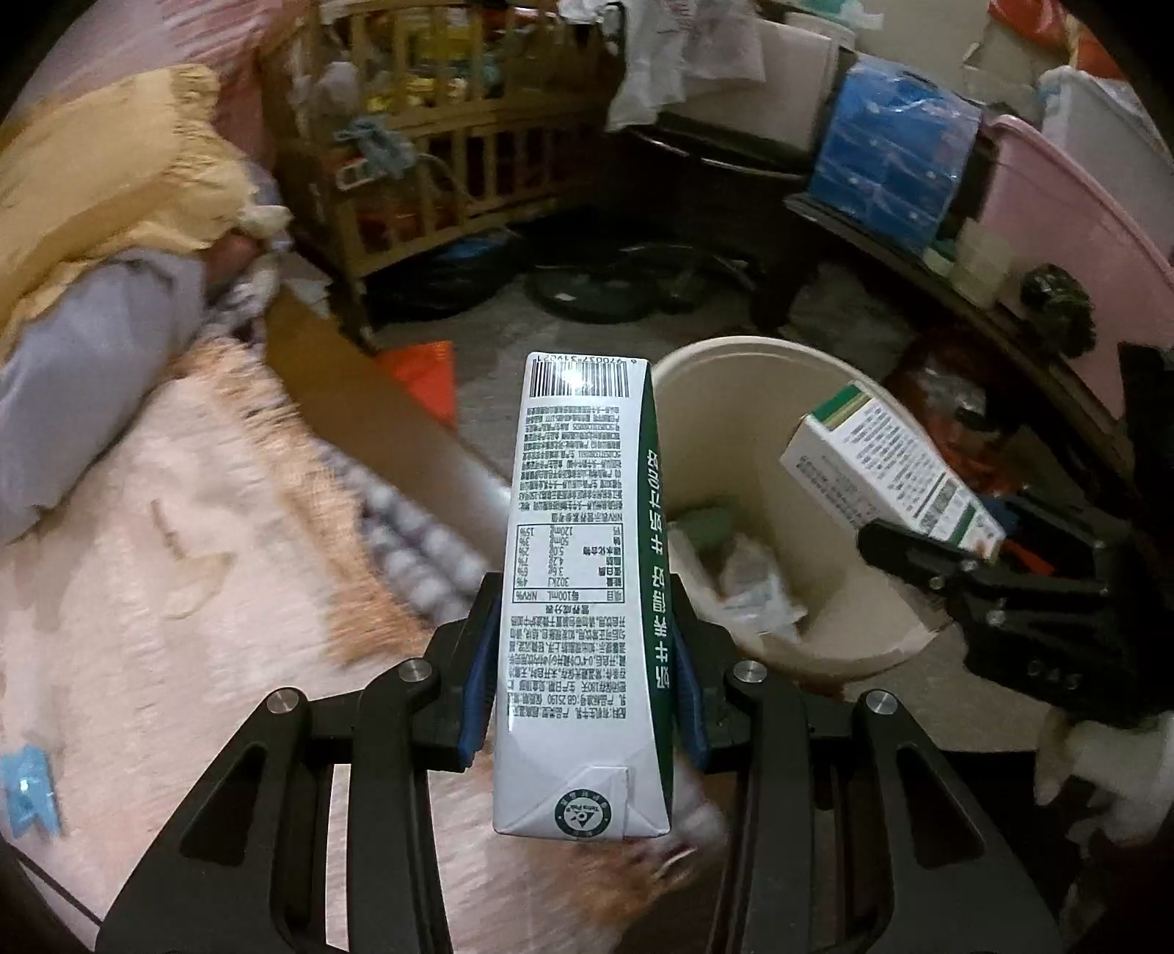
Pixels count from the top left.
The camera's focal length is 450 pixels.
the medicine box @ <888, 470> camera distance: 6 in
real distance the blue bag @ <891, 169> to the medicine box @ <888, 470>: 32 in
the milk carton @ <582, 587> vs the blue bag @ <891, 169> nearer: the milk carton
